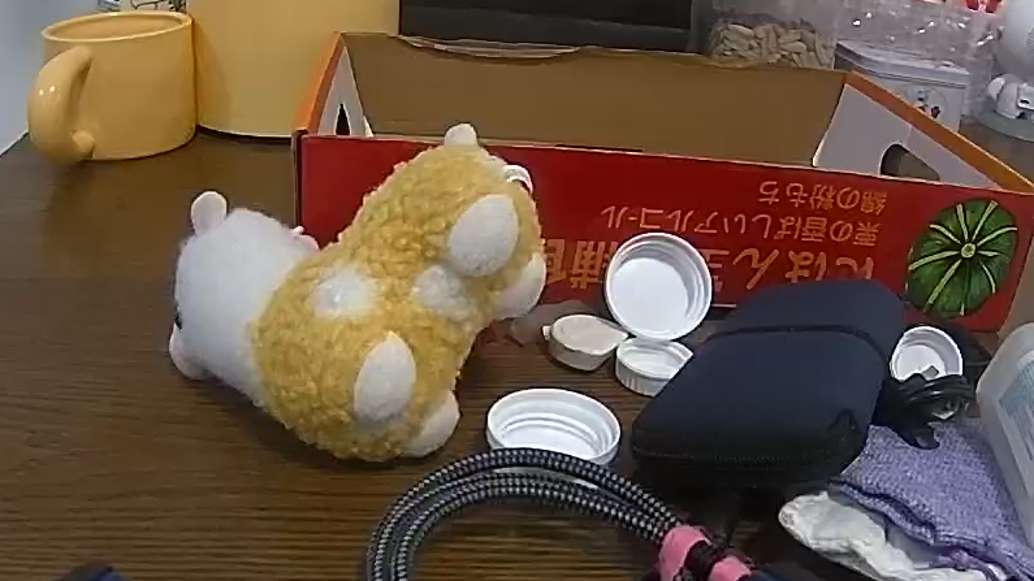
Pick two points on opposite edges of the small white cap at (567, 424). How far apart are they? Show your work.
True span ≈ 4.2 cm
Opposite edges: (489, 411), (620, 433)
Span in pixels = √((620 - 489)² + (433 - 411)²) = 133 px
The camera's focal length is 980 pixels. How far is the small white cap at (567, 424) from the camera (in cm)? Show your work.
Depth = focal length · true span / span in pixels = 980 · 4.2 / 133 = 30.9 cm
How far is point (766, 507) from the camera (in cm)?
28.5
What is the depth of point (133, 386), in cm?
34.0
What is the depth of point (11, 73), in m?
0.833
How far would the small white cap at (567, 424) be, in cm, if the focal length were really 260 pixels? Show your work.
Depth = focal length · true span / span in pixels = 260 · 4.2 / 133 = 8.2 cm
